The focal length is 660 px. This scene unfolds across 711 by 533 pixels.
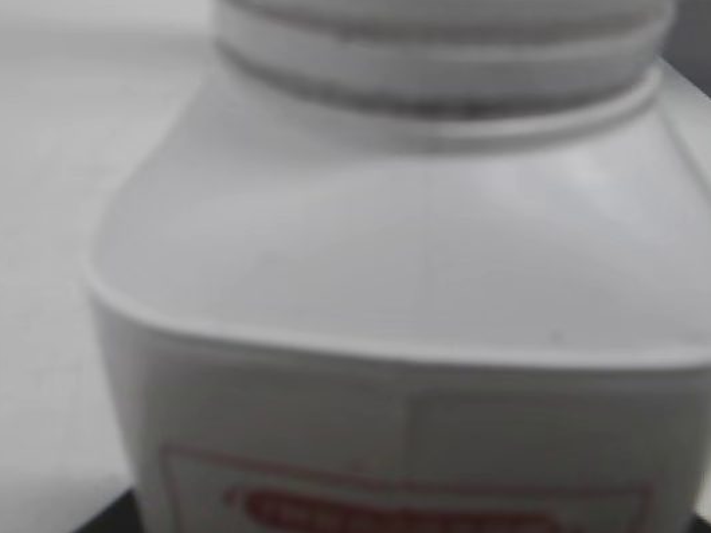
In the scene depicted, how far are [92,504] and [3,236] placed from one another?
0.371 feet

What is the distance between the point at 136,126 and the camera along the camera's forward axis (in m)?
0.28

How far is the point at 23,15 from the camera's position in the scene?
417 mm

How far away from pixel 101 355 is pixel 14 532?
0.161ft

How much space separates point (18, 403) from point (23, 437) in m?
0.01

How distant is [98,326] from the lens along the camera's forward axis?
17.9cm

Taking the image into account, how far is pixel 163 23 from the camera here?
15.99 inches

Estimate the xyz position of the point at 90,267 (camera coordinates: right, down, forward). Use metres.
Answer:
(-0.079, 0.000, 0.201)

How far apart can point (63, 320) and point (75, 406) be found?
34mm

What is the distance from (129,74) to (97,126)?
63 mm

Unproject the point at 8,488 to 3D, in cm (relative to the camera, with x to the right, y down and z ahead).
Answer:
(-7.0, 4.5, 13.8)

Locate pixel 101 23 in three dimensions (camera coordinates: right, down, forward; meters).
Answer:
(-0.153, -0.147, 0.405)

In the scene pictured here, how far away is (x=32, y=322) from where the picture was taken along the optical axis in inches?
7.10

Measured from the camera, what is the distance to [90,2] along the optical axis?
0.44 metres

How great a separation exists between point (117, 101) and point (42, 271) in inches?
5.22

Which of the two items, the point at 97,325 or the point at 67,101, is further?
the point at 67,101

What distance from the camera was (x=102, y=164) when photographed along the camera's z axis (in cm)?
25.5

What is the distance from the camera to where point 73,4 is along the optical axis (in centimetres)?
43.9

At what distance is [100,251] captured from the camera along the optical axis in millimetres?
208

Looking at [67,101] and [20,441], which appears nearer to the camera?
[20,441]
